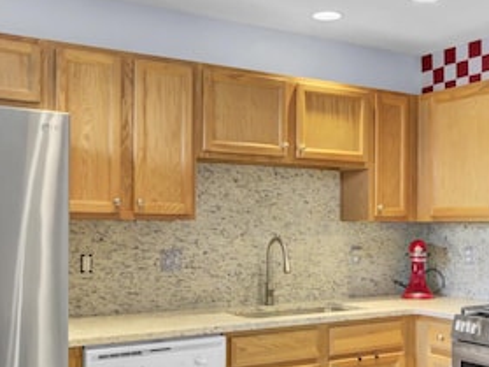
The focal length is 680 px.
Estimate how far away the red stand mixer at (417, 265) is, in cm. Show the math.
Edge pixels: (418, 239), (417, 299)
True size: about 38.0 cm
Size in pixels = sqrt((418 - 417)^2 + (299 - 239)^2) = 60 px
Depth = focal length * true size / size in pixels = 680 * 38.0 / 60 = 430.7 cm
